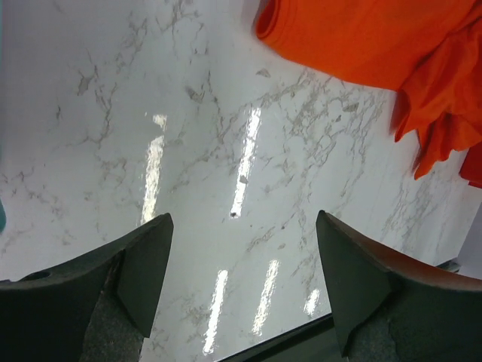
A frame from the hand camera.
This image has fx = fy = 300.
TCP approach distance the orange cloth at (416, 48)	25cm
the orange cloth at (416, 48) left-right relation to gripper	Right
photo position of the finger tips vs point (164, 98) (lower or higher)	Lower
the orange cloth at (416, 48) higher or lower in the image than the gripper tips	Higher
